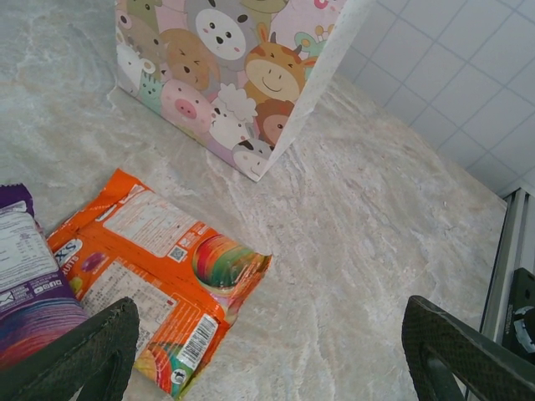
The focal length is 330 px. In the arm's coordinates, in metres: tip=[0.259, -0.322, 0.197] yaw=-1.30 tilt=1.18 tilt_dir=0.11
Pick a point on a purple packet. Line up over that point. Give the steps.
Purple packet: at (24, 291)
Going straight down, the gripper lands at: (184, 396)
Offset right in the picture ~ -0.114 m
Offset up in the picture ~ 0.052 m
Picture right, in the arm's axes = (cos(yaw), sin(yaw)) = (cos(-1.30), sin(-1.30)) = (0.267, -0.964)
Picture up, in the arm's axes = (-sin(yaw), cos(yaw)) = (0.964, 0.267)
Move = offset right * picture right + offset up * picture up = -0.114 * (0.267, -0.964) + 0.052 * (0.964, 0.267) = (0.020, 0.124) m
Target = tip + move = (0.259, -0.322) + (0.020, 0.124) = (0.279, -0.198) m
Distance to move = sqrt(0.020**2 + 0.124**2) = 0.126 m
Already lined up (within 0.02 m)? 0.126 >= 0.02, so no
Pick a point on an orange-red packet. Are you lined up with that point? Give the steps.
Orange-red packet: at (158, 275)
Going straight down, the gripper lands at: (184, 396)
Offset right in the picture ~ -0.033 m
Offset up in the picture ~ 0.079 m
Picture right, in the arm's axes = (cos(yaw), sin(yaw)) = (cos(-1.30), sin(-1.30)) = (0.267, -0.964)
Picture up, in the arm's axes = (-sin(yaw), cos(yaw)) = (0.964, 0.267)
Move = offset right * picture right + offset up * picture up = -0.033 * (0.267, -0.964) + 0.079 * (0.964, 0.267) = (0.067, 0.053) m
Target = tip + move = (0.259, -0.322) + (0.067, 0.053) = (0.326, -0.269) m
Distance to move = sqrt(0.067**2 + 0.053**2) = 0.085 m
Lined up (within 0.02 m)? 0.085 >= 0.02, so no
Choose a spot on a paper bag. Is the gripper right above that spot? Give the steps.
Paper bag: at (226, 75)
Going straight down, the gripper lands at: (184, 396)
Offset right in the picture ~ -0.012 m (as if seen from straight overhead; perspective puts the point's pixel right of the landing spot)
Offset up in the picture ~ 0.248 m
Picture right, in the arm's axes = (cos(yaw), sin(yaw)) = (cos(-1.30), sin(-1.30)) = (0.267, -0.964)
Picture up, in the arm's axes = (-sin(yaw), cos(yaw)) = (0.964, 0.267)
Move = offset right * picture right + offset up * picture up = -0.012 * (0.267, -0.964) + 0.248 * (0.964, 0.267) = (0.236, 0.078) m
Target = tip + move = (0.259, -0.322) + (0.236, 0.078) = (0.495, -0.244) m
Distance to move = sqrt(0.236**2 + 0.078**2) = 0.249 m
Lined up (within 0.02 m)? 0.249 >= 0.02, so no
